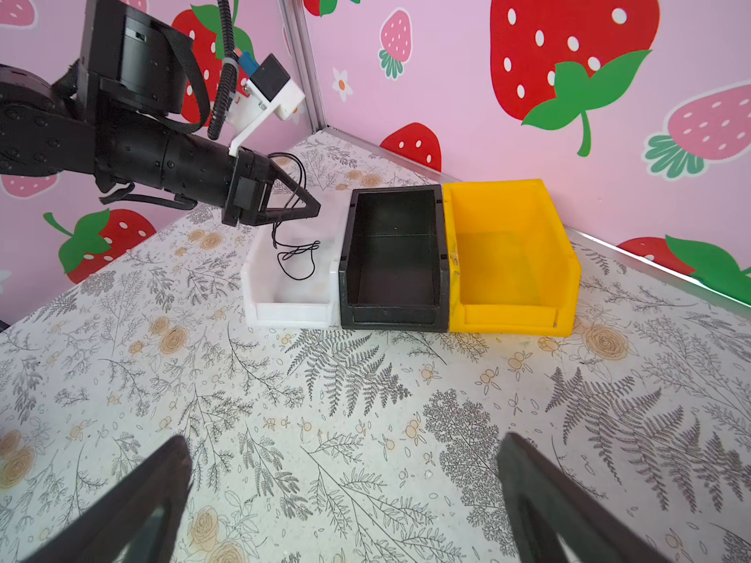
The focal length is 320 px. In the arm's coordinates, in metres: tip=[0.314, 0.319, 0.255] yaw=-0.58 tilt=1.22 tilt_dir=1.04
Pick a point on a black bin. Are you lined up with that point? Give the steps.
Black bin: pixel (391, 317)
Going straight down, the gripper lands at: (382, 540)
Error right in the image ~ 0.030 m
Error up in the image ~ 0.184 m
Image right, in the arm's axes = (cos(yaw), sin(yaw)) = (cos(-0.58), sin(-0.58)) = (0.836, -0.548)
Image up, in the arm's axes = (-sin(yaw), cos(yaw)) = (0.548, 0.836)
Move = error right * image right + error up * image up = 0.030 * (0.836, -0.548) + 0.184 * (0.548, 0.836) = (0.126, 0.137) m
Goal = tip + move = (0.314, 0.319) + (0.126, 0.137) = (0.440, 0.456) m
Length of the move = sqrt(0.126**2 + 0.137**2) = 0.186 m
Lined up (within 0.02 m)? 0.186 >= 0.02, so no
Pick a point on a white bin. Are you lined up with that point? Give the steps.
White bin: pixel (284, 308)
Going straight down, the gripper lands at: (382, 540)
Error right in the image ~ -0.096 m
Error up in the image ~ 0.207 m
Image right, in the arm's axes = (cos(yaw), sin(yaw)) = (cos(-0.58), sin(-0.58)) = (0.836, -0.548)
Image up, in the arm's axes = (-sin(yaw), cos(yaw)) = (0.548, 0.836)
Move = error right * image right + error up * image up = -0.096 * (0.836, -0.548) + 0.207 * (0.548, 0.836) = (0.033, 0.226) m
Goal = tip + move = (0.314, 0.319) + (0.033, 0.226) = (0.347, 0.545) m
Length of the move = sqrt(0.033**2 + 0.226**2) = 0.228 m
Lined up (within 0.02 m)? 0.228 >= 0.02, so no
